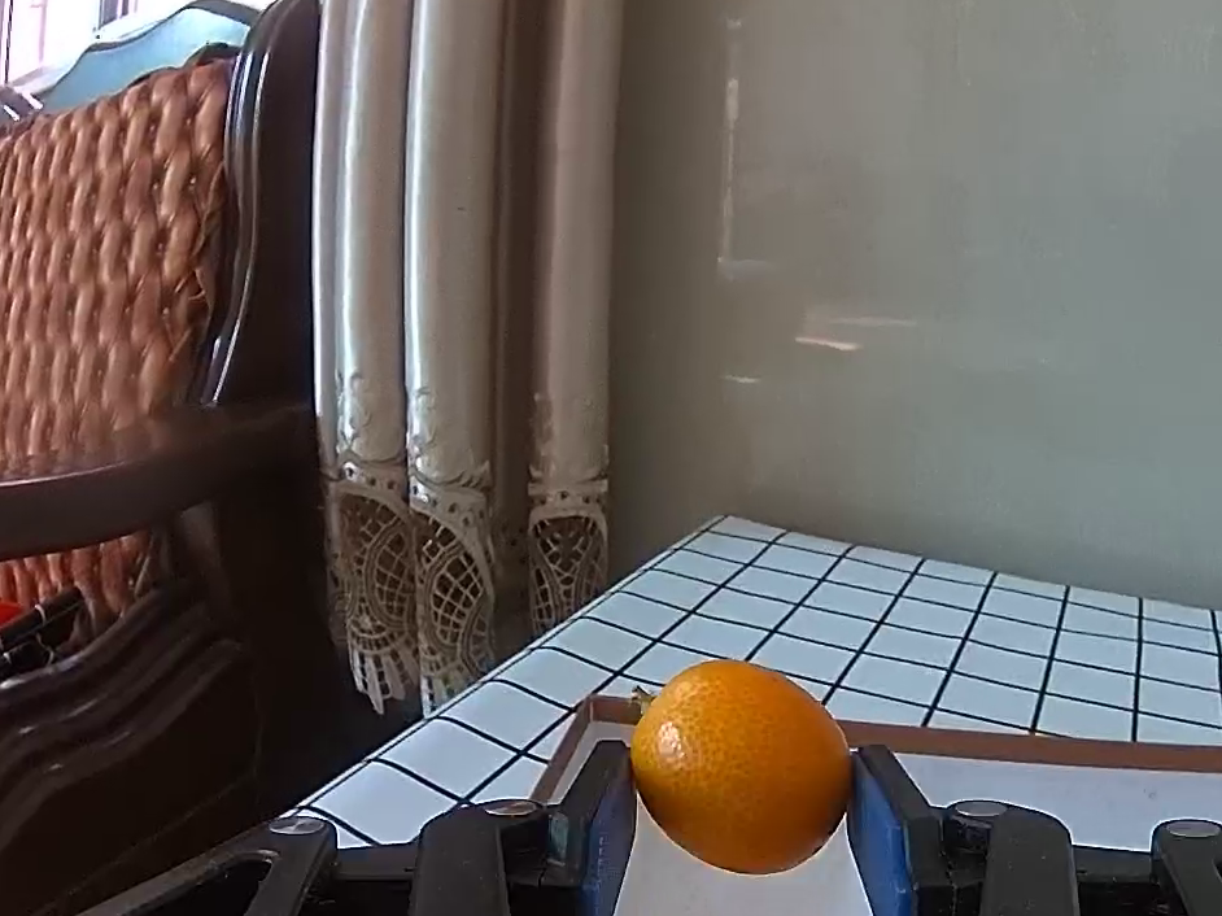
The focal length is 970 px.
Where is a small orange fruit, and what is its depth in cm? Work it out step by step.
Location: (741, 763)
Edges: (652, 698), (827, 834)
Apparent span = sqrt((827 - 652)^2 + (834 - 698)^2) = 222 px
Physical span: about 3.3 cm
Distance from the camera = focal length * physical span / apparent span = 970 * 3.3 / 222 = 14.4 cm
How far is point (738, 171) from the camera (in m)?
0.633
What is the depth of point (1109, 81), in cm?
52.5
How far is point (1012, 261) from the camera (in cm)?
58.0
